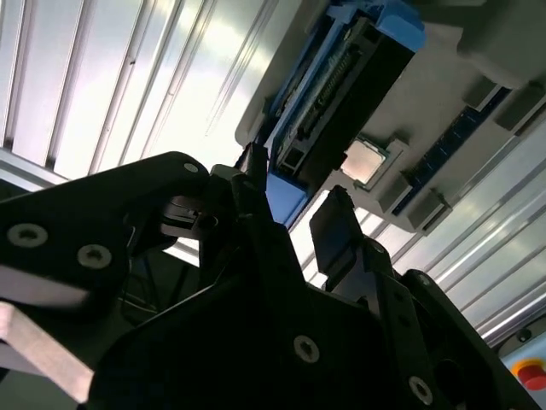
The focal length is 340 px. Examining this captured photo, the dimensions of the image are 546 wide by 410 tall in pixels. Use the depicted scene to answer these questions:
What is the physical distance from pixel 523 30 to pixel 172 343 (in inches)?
6.13

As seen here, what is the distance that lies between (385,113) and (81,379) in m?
0.274

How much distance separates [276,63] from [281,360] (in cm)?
24.4

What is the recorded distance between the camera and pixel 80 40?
26.8cm

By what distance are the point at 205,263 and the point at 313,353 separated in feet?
0.161

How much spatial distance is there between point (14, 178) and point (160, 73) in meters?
0.194

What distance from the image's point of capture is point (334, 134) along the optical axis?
0.456ft

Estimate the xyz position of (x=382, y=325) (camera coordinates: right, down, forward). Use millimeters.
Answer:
(28, 31, 84)

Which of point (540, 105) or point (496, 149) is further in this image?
point (496, 149)

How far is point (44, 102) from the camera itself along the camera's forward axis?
0.970 ft

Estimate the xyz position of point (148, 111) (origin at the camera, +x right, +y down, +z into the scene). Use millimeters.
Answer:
(-108, -80, 296)

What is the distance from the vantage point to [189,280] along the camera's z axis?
1.413 meters

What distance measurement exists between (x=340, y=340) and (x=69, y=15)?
305 mm

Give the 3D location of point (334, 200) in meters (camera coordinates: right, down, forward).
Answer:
(0.027, -0.001, 0.147)

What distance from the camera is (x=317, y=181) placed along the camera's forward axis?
0.492 feet

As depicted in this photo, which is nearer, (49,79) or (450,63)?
(450,63)

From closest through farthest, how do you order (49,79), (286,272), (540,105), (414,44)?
1. (286,272)
2. (414,44)
3. (540,105)
4. (49,79)

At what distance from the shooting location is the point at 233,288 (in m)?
0.082

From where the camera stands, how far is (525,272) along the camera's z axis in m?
0.371

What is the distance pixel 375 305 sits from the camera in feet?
0.301

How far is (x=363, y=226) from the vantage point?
35.0cm

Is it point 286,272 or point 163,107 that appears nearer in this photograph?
point 286,272

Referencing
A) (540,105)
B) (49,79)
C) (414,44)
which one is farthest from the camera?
(49,79)
